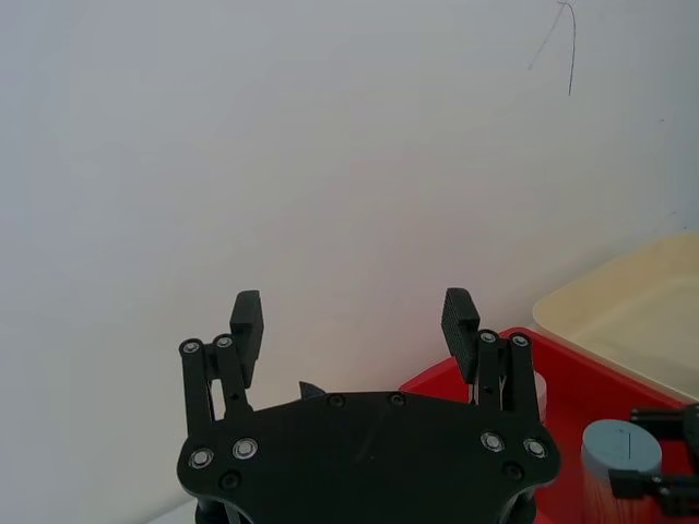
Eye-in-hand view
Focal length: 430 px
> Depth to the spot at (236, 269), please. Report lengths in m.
0.426 m
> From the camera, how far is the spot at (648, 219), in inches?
28.2 in
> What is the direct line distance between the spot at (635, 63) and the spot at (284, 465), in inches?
29.3 in
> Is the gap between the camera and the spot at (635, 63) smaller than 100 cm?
Yes
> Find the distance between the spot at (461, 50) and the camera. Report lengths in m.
0.479 m
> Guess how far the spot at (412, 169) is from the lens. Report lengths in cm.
48.7 cm
